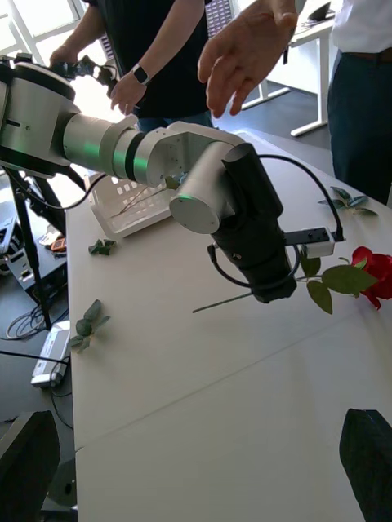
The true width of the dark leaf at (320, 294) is 0.028 m.
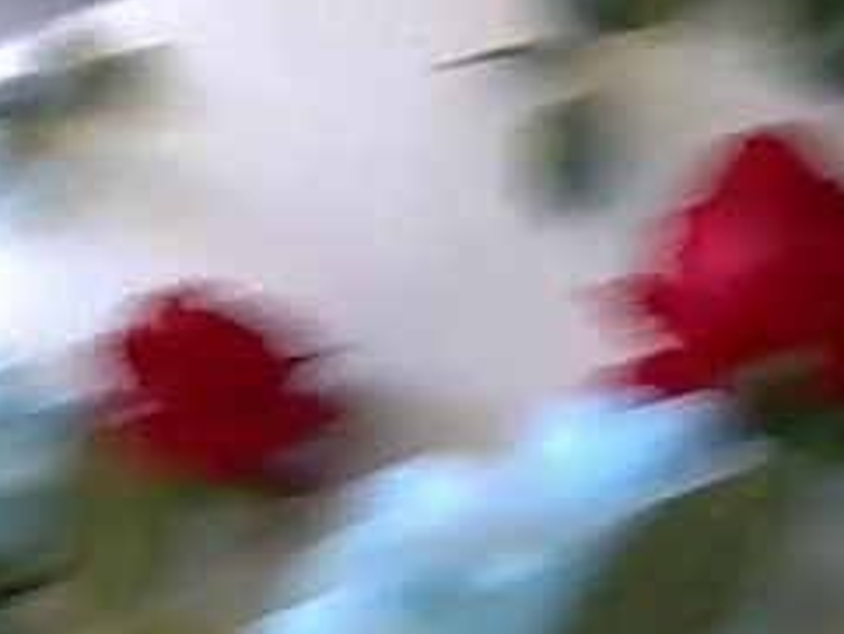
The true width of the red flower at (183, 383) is 0.069 m.
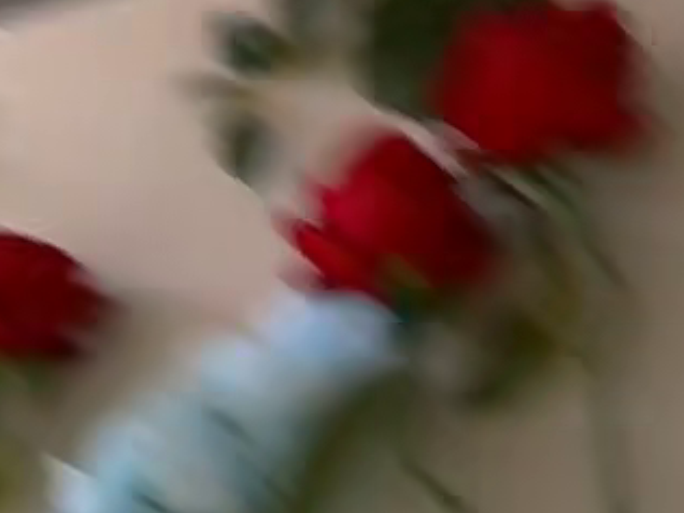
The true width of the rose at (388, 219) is 0.065 m.
